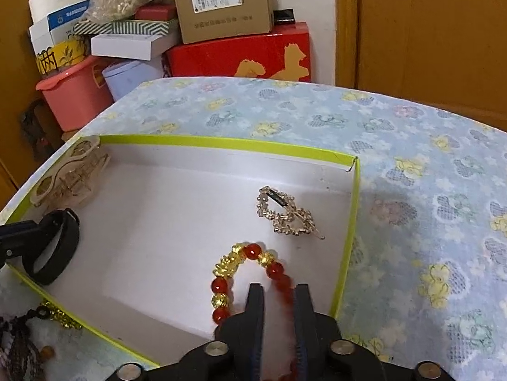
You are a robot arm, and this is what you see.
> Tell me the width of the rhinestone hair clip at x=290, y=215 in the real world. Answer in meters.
~0.022 meters
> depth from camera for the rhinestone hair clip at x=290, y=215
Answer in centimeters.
~17.9 centimeters
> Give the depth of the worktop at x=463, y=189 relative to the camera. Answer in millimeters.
~191 millimeters
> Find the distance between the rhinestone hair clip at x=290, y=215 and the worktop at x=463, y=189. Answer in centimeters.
~14.3 centimeters
